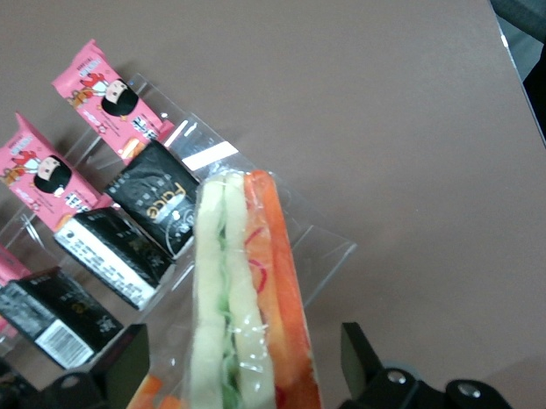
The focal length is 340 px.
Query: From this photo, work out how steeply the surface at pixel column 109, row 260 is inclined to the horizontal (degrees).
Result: 3
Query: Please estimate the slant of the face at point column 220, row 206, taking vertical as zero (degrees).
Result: 52
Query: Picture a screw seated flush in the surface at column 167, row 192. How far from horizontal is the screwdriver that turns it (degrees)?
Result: 86
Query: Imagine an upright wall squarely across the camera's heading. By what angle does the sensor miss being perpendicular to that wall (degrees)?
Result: 3
